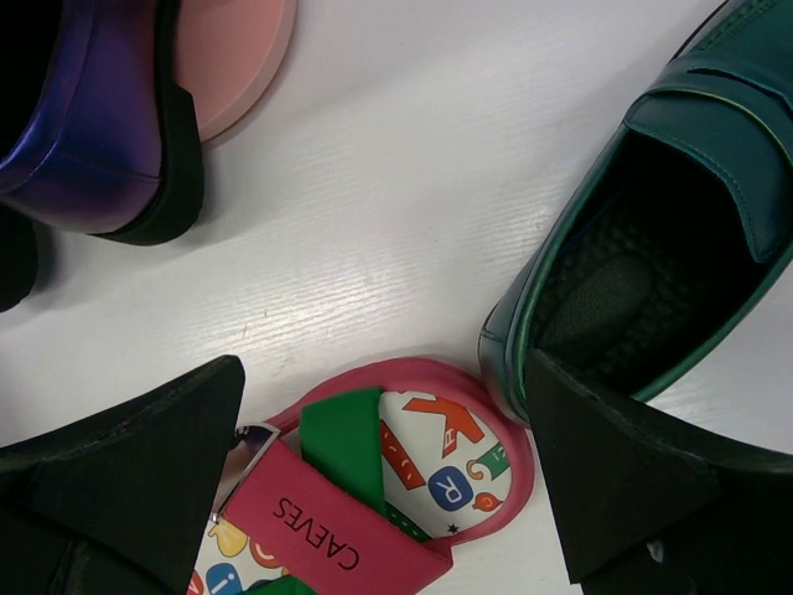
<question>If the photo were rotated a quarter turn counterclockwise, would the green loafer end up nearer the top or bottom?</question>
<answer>top</answer>
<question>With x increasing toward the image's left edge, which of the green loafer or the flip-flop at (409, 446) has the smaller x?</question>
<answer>the green loafer</answer>
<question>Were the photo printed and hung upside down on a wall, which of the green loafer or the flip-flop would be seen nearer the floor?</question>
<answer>the green loafer</answer>
